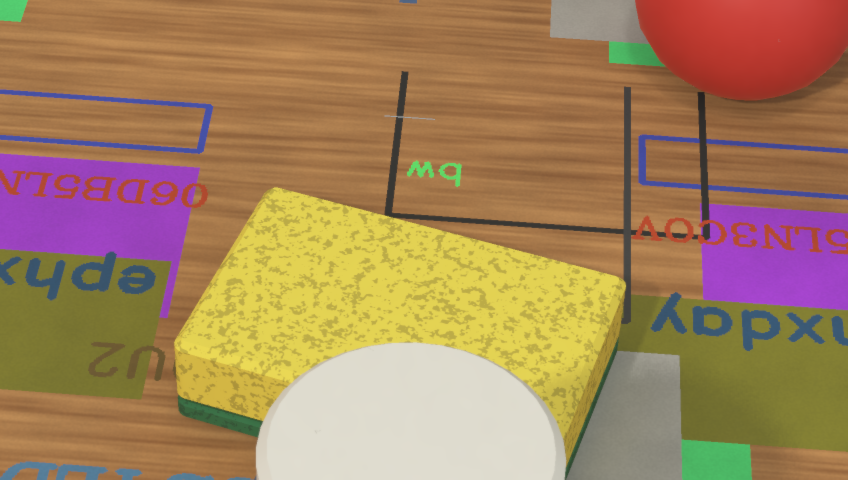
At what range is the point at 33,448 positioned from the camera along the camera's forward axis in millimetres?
566

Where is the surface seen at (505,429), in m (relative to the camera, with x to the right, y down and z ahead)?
(0.015, 0.035, 0.401)

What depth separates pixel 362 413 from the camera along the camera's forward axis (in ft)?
1.320

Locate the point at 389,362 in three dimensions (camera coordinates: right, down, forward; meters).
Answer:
(-0.006, 0.023, 0.412)

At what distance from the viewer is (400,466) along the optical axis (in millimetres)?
393

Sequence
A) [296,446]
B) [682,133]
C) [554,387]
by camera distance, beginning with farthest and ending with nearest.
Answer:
[682,133]
[554,387]
[296,446]

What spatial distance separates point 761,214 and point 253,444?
0.171m

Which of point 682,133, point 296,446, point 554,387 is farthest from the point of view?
point 682,133

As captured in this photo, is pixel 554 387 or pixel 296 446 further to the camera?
pixel 554 387

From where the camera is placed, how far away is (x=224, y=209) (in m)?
0.635

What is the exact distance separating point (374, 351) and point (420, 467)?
30 mm

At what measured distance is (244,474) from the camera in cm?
56.2

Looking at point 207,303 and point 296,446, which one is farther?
point 207,303

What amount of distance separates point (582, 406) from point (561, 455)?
0.161 metres

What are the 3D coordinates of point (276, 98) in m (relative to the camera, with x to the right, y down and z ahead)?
(-0.045, -0.043, 0.672)

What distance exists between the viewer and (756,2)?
2.082 feet

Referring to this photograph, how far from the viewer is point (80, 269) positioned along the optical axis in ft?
2.018

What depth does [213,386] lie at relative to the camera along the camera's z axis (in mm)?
563

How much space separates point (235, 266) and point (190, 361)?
3.2 centimetres

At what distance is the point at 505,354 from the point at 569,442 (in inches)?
1.09

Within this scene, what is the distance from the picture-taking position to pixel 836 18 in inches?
25.36

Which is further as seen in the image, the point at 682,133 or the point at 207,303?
the point at 682,133

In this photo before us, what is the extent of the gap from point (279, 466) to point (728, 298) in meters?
0.250
